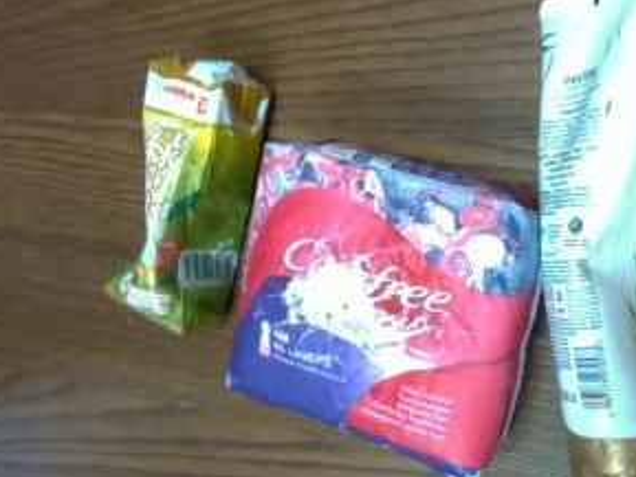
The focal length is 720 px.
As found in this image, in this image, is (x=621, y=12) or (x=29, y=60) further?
(x=29, y=60)

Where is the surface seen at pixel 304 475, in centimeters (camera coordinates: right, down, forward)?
(-0.6, 13.0, 39.0)

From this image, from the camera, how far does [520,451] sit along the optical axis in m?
0.327

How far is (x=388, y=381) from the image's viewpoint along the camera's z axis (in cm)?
29.4

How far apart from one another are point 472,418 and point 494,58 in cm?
16.7

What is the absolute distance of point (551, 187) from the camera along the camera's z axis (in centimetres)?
27.7

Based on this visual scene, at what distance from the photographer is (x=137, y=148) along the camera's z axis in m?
0.441

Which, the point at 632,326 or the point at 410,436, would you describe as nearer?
the point at 632,326

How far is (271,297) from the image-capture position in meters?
0.322

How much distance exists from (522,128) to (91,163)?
0.871 ft

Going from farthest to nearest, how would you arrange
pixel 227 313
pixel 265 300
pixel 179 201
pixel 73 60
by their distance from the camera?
pixel 73 60
pixel 227 313
pixel 179 201
pixel 265 300

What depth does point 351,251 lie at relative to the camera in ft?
0.983

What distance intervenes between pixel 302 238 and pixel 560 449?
15.5 cm

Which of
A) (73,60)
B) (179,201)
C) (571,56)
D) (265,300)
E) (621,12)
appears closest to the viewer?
(621,12)

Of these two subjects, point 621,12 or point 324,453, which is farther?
point 324,453

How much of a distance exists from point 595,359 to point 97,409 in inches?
12.69

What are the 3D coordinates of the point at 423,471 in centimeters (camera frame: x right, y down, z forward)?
(5.4, 11.9, 35.3)

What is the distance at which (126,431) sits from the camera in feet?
1.489

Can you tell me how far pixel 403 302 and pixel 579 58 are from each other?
0.122m

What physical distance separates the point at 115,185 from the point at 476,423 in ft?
0.884

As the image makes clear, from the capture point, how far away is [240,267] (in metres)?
0.403

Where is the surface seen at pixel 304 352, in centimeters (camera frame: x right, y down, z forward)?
(-0.5, 5.0, 31.4)

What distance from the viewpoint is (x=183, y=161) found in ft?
1.189
